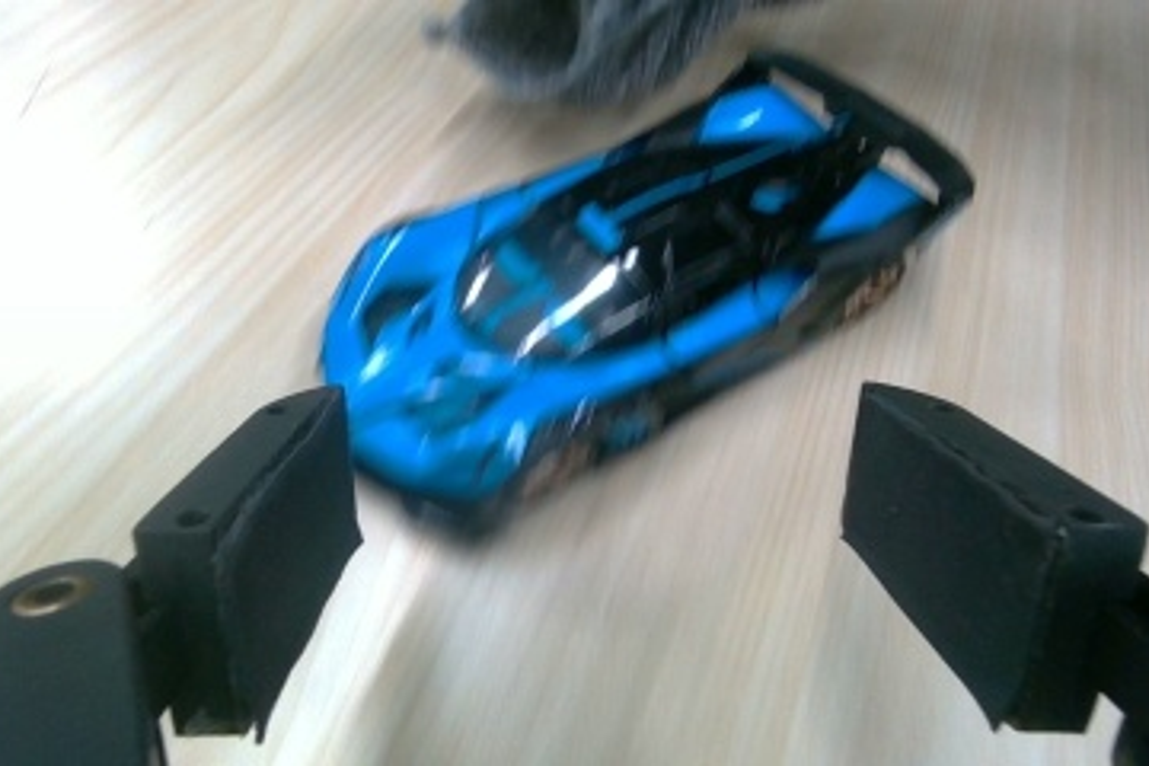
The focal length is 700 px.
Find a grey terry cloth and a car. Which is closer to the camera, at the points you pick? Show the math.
Grey terry cloth: pixel (585, 52), depth ≈ 18.5 cm
Car: pixel (553, 311), depth ≈ 13.8 cm
Comparison: 13.8 < 18.5
Closer: car
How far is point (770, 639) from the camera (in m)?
0.129
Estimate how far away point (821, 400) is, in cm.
15.9
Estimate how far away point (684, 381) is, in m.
0.138
